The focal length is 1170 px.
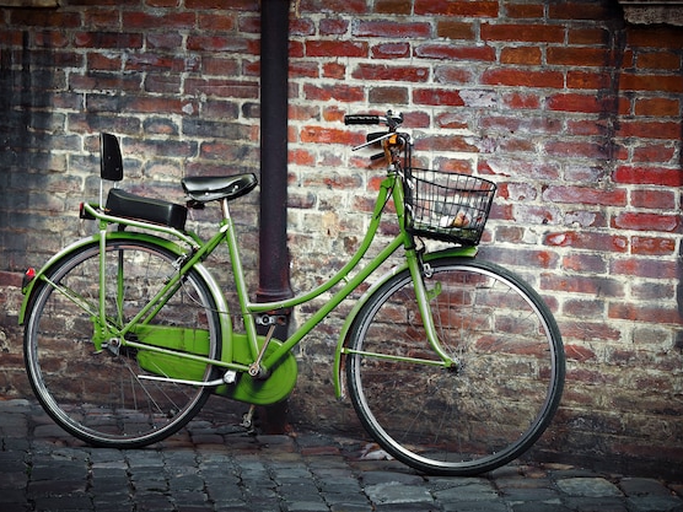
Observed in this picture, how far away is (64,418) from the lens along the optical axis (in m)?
5.12

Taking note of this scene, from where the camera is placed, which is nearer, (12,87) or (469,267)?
(469,267)

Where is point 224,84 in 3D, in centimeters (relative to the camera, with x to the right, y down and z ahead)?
(-54, -79, 534)

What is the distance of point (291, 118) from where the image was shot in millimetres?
5272

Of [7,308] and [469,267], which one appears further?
[7,308]

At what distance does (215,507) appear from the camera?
4.41m

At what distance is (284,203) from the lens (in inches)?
208

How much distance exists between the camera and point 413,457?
191 inches

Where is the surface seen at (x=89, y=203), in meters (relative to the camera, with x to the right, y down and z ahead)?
(-1.12, -0.23, 5.18)

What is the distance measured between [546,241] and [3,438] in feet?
8.28

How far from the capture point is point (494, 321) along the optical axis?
5.15 m

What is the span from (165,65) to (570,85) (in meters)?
1.85

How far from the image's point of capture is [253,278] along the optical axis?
5.43 meters

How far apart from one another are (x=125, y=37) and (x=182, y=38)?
0.94ft

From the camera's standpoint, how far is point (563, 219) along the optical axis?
5.01 m

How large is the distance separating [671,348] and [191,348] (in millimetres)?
2049

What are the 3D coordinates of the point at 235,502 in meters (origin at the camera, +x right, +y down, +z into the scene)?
(-0.41, 0.95, 4.47)

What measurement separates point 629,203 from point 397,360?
118cm

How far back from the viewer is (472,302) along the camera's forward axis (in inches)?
204

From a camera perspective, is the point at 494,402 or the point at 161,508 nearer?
the point at 161,508

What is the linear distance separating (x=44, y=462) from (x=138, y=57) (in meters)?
1.90
